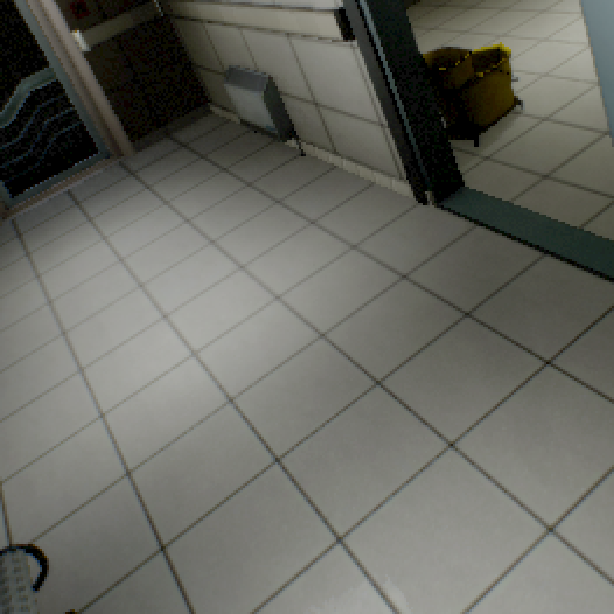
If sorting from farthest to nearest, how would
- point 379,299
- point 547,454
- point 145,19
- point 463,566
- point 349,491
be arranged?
point 145,19 → point 379,299 → point 349,491 → point 547,454 → point 463,566

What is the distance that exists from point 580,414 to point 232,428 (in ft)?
4.78

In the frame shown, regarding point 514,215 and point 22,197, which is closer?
point 514,215

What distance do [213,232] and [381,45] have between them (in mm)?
1878

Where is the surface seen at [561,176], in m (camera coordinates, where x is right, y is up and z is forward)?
(1.38, 0.71, 3.86)

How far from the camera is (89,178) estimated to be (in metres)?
6.81

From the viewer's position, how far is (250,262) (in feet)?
14.6

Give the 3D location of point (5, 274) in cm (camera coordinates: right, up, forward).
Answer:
(-216, 29, 573)

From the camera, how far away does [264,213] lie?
4889mm

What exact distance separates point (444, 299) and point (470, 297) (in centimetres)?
12

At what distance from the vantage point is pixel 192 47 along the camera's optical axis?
647 centimetres

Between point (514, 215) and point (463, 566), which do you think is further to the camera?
point (514, 215)

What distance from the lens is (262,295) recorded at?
13.5 feet

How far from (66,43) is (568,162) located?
445cm

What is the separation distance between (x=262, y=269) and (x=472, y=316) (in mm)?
1448

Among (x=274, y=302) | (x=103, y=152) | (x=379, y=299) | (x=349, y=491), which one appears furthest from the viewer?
(x=103, y=152)

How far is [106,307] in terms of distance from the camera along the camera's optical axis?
15.5 feet

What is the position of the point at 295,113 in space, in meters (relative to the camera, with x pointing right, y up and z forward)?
(-0.08, 1.39, 5.19)

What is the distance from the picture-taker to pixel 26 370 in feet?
14.7

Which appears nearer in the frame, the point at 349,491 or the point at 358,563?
the point at 358,563

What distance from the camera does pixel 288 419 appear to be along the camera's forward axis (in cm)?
327

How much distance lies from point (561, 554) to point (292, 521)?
95cm

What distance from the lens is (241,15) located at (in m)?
4.84
